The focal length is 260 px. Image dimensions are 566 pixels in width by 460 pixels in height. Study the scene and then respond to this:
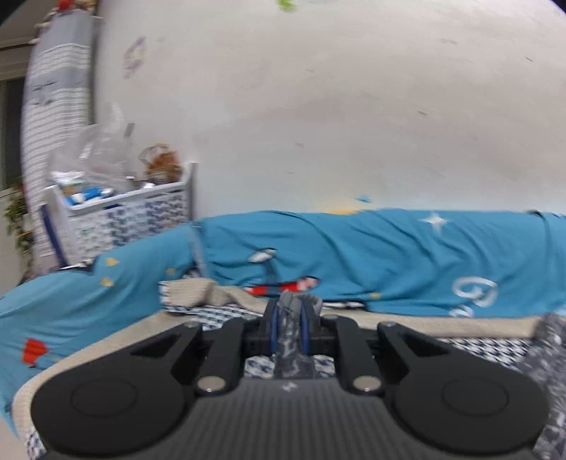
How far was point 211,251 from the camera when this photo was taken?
1.922 feet

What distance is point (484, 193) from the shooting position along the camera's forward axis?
1.228ft

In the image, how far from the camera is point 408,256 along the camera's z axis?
388mm

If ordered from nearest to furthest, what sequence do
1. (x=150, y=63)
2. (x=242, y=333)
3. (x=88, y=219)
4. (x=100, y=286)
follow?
(x=242, y=333) < (x=100, y=286) < (x=88, y=219) < (x=150, y=63)

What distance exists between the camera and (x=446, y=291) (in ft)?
1.178

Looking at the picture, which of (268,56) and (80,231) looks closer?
(80,231)

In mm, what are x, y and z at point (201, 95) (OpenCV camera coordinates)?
(-247, -419, 629)

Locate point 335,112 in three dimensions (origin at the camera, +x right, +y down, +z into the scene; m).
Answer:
(0.093, -0.266, 0.478)

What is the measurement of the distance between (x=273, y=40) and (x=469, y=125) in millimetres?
467

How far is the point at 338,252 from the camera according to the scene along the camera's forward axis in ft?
1.473

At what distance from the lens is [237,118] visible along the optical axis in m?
0.592

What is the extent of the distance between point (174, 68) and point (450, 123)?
0.793m

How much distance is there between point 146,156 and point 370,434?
0.881 m

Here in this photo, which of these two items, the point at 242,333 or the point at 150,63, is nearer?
the point at 242,333

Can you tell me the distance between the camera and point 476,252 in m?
0.332

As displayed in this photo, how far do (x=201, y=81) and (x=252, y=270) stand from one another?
1.796ft

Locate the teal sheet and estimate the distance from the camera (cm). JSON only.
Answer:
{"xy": [389, 255], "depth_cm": 40.5}

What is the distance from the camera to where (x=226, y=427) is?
4.5 centimetres
